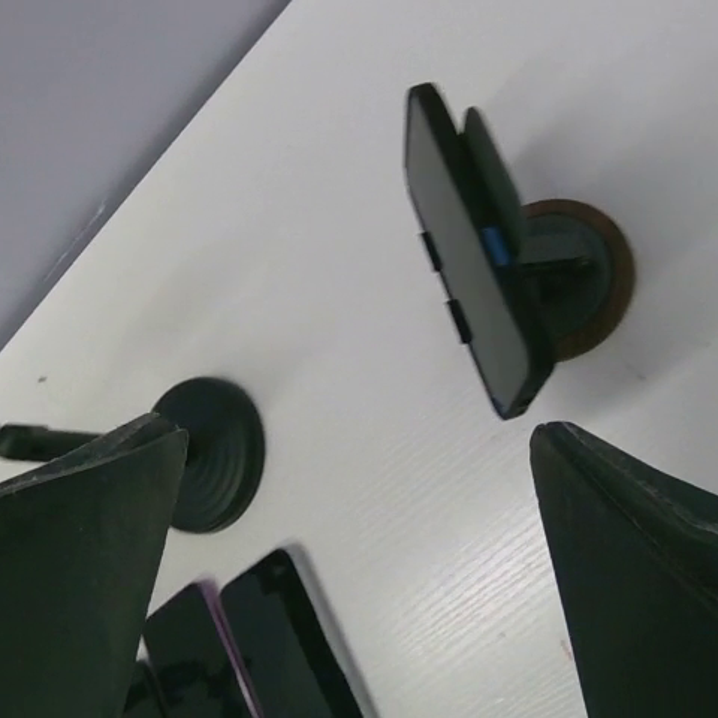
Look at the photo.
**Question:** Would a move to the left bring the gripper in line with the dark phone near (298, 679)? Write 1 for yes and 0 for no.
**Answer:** 1

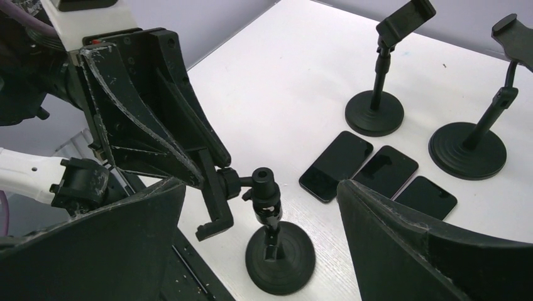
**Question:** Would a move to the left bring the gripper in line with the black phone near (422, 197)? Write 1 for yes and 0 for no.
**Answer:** 0

